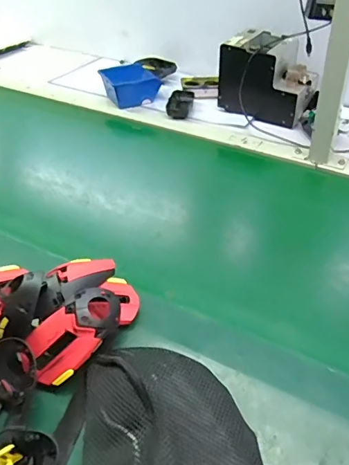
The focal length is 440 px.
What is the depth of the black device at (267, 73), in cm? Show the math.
Edges: (218, 77), (318, 77)
Real size ≈ 21.6 cm
Apparent size = 318 - 218 = 100 px
Distance = focal length × real size / apparent size = 440 × 21.6 / 100 = 95.0 cm
